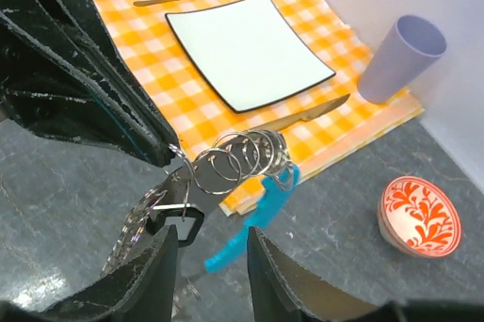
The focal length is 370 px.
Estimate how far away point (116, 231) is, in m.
0.438
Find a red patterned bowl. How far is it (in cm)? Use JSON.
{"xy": [418, 217], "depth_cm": 52.3}
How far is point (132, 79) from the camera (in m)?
0.149
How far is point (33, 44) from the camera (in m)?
0.135
